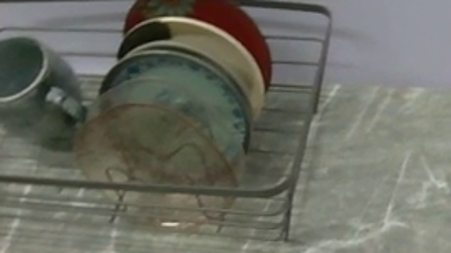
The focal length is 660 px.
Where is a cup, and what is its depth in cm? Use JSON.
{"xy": [27, 87], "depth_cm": 63.6}
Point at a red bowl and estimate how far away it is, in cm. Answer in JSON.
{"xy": [168, 0], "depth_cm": 63.2}
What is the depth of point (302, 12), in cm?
69.2
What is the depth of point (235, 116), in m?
0.613
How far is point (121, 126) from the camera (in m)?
0.606
